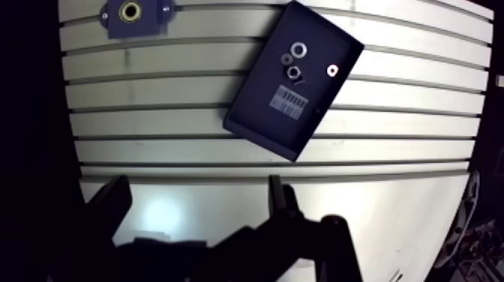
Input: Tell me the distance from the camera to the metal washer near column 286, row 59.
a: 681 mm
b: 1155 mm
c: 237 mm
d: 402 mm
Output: d
